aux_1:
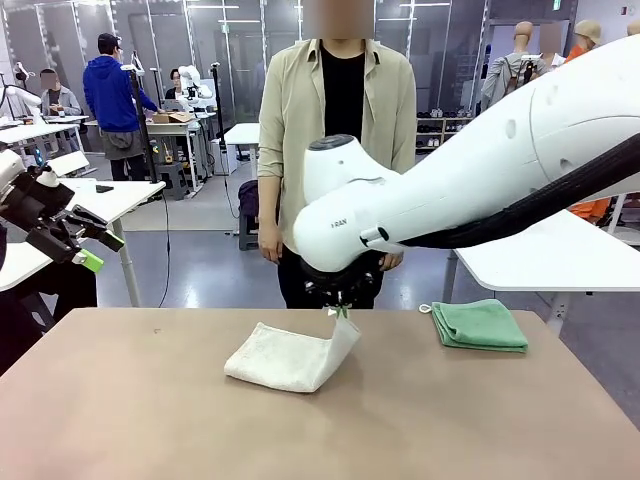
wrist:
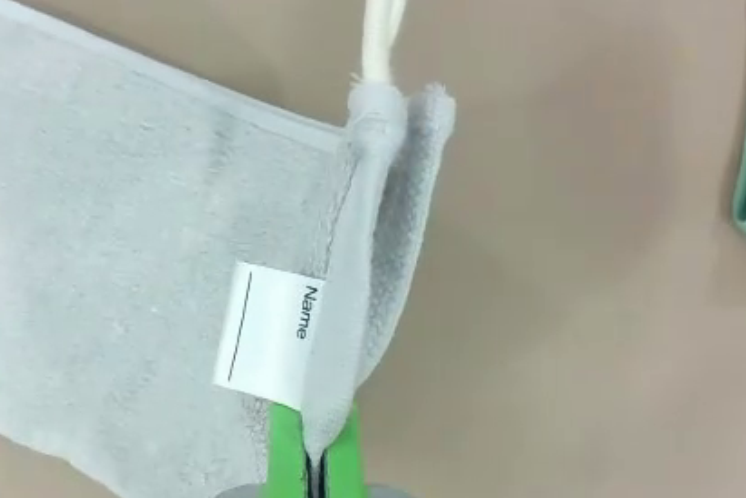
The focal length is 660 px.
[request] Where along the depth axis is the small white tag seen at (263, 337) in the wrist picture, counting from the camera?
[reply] 14.0 cm
